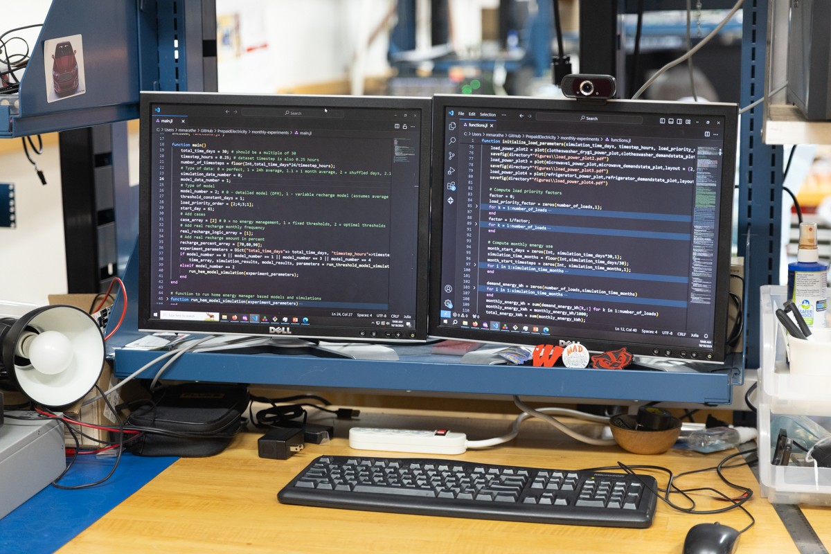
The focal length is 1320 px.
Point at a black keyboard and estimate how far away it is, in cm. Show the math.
Location: (473, 489)
Edges: (290, 483), (656, 499)
Size in the image = √((656 − 290)² + (499 − 483)²) = 366 px
Actual size ≈ 45.6 cm
Depth = focal length × actual size / size in the image = 1320 × 45.6 / 366 = 164.5 cm
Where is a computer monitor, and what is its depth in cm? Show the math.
Location: (583, 223)
Edges: (431, 205), (728, 240)
Size in the image = √((728 − 431)² + (240 − 205)²) = 299 px
Actual size ≈ 39.3 cm
Depth = focal length × actual size / size in the image = 1320 × 39.3 / 299 = 173.5 cm
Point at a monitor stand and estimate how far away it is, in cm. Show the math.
Location: (298, 347)
Edges: (198, 345), (397, 354)
Size in the image = √((397 − 198)² + (354 − 345)²) = 199 px
Actual size ≈ 28.0 cm
Depth = focal length × actual size / size in the image = 1320 × 28.0 / 199 = 185.7 cm
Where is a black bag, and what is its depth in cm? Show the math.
Location: (188, 420)
Edges: (125, 438), (248, 403)
Size in the image = √((248 − 125)² + (438 − 403)²) = 128 px
Actual size ≈ 17.4 cm
Depth = focal length × actual size / size in the image = 1320 × 17.4 / 128 = 179.4 cm
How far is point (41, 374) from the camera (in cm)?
172.8
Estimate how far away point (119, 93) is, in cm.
190.0
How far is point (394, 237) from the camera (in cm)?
179.7
